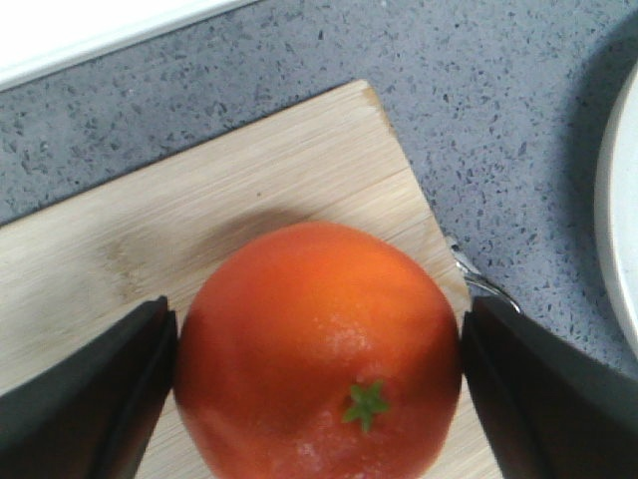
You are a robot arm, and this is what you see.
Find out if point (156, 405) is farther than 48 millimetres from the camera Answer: Yes
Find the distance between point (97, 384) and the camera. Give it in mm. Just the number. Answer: 78
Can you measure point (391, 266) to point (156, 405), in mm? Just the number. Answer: 57
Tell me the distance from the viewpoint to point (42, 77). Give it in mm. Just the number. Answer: 158
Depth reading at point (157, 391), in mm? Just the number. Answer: 100
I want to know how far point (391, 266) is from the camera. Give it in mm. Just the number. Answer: 108
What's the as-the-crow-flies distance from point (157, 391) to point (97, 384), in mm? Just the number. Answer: 24
